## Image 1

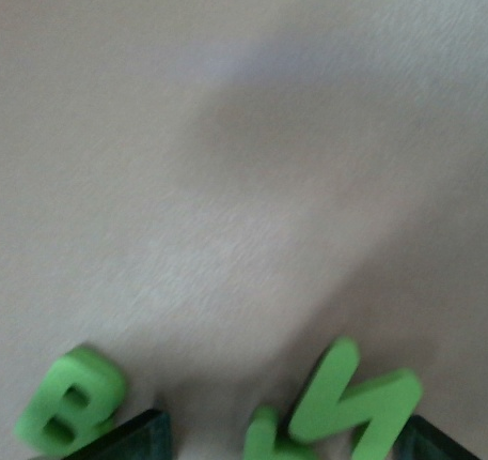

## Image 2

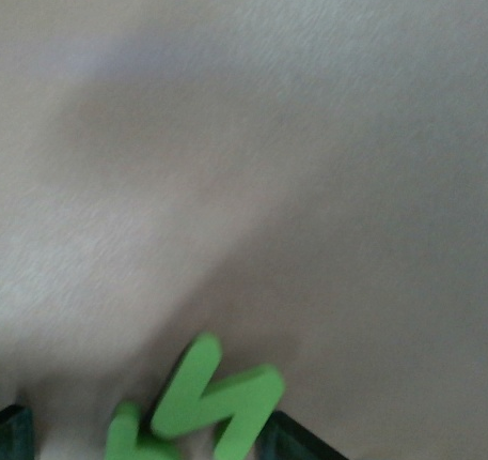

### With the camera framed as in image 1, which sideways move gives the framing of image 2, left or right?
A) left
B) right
B) right

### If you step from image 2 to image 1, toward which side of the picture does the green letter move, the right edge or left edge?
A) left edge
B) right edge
B) right edge

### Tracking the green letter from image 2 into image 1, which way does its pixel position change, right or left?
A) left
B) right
B) right

